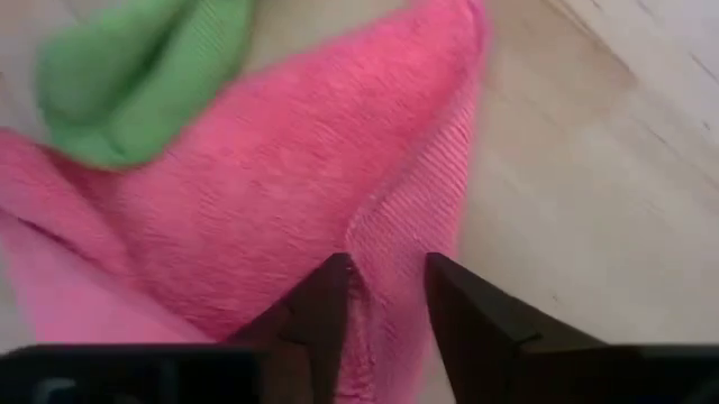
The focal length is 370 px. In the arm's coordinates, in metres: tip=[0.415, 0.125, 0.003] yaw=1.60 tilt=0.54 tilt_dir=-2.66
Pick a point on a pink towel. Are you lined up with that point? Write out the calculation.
Pink towel: pixel (388, 282)
Where the gripper would land: (395, 265)
Offset right in the picture ≈ -0.003 m
Offset up in the picture ≈ -0.005 m
Picture right, in the arm's axes = (cos(yaw), sin(yaw)) = (cos(1.60), sin(1.60)) = (-0.029, 1.000)
Picture up, in the arm's axes = (-sin(yaw), cos(yaw)) = (-1.000, -0.029)
Move = offset right × picture right + offset up × picture up = -0.003 × (-0.029, 1.000) + (-0.005) × (-1.000, -0.029) = (0.005, -0.003) m
New position = tip + move = (0.415, 0.125) + (0.005, -0.003) = (0.420, 0.122) m
Length of the move = √(0.005² + (-0.003)²) = 0.006 m
Lined up (within 0.02 m)? 0.006 < 0.02, so yes
